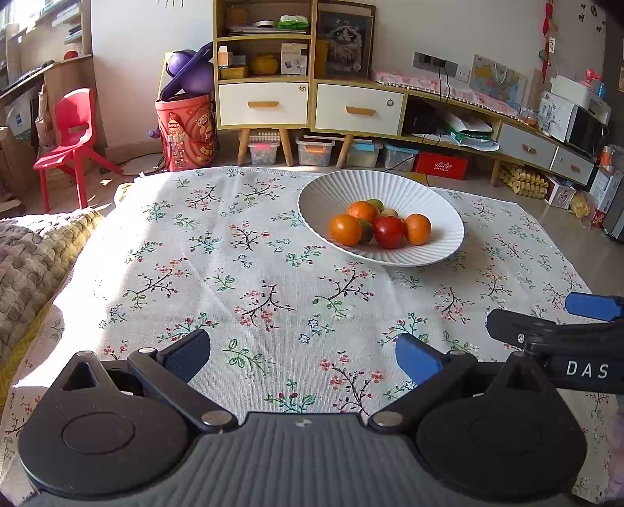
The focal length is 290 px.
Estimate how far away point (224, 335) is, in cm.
24.3
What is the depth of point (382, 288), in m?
0.295
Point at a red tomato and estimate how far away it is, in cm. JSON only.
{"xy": [389, 227], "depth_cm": 31.1}
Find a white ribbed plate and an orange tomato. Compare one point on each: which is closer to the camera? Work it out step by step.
White ribbed plate: pixel (326, 197), depth ≈ 37.4 cm
Orange tomato: pixel (345, 229), depth ≈ 28.7 cm
Depths: 28.7 < 37.4
Answer: orange tomato
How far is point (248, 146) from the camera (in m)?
1.184
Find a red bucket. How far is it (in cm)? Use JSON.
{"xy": [189, 139], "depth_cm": 109.0}
